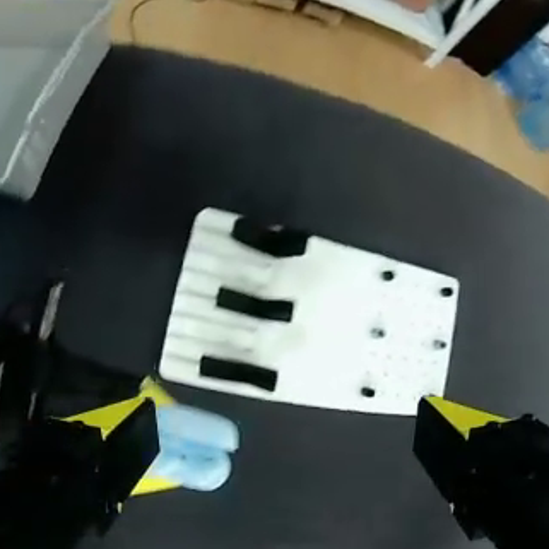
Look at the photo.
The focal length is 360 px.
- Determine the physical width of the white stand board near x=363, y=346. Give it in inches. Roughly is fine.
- 6in, roughly.
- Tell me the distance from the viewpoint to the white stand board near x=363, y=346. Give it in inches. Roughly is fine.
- 14in.
